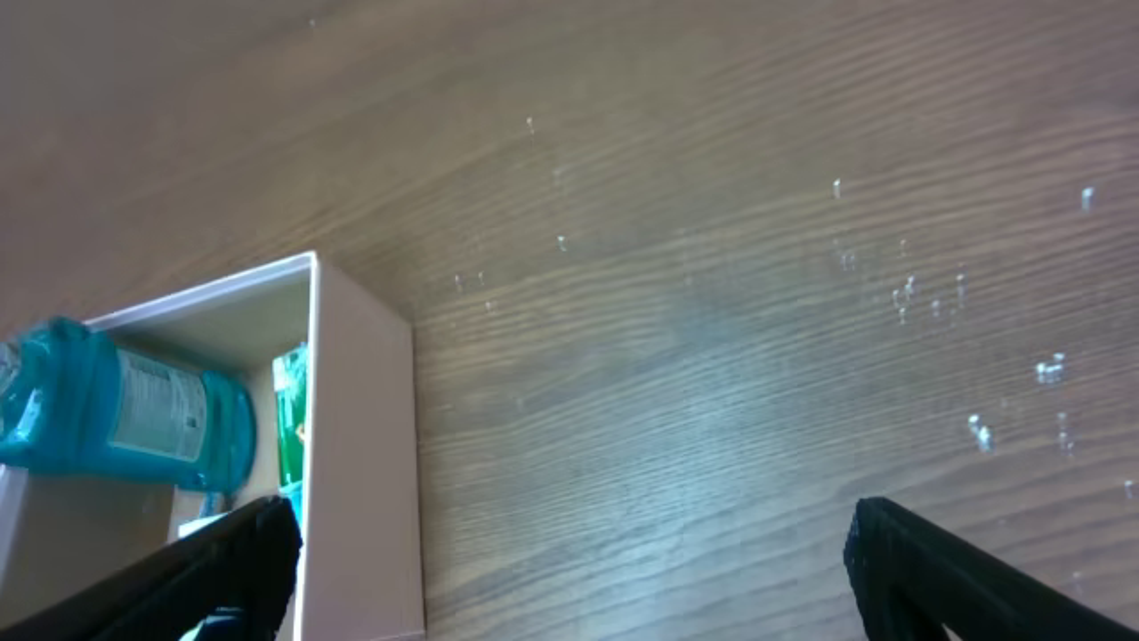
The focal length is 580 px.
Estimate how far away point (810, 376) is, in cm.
30.6
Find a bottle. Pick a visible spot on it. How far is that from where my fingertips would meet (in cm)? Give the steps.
Where the fingertips would meet: at (563, 530), depth: about 9.5 cm
Bottle: at (113, 415), depth: about 30.1 cm
Ahead = object depth - fingertip depth = 30.1 - 9.5 = 20.6 cm
Right of the fingertips: about -23.8 cm
Down from the fingertips: about 1.7 cm
Distance = sqrt(ahead^2 + right^2 + down^2) = sqrt(20.6^2 + (-23.8)^2 + 1.7^2) = 31.5 cm
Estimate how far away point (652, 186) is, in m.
0.381
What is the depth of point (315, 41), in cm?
55.5
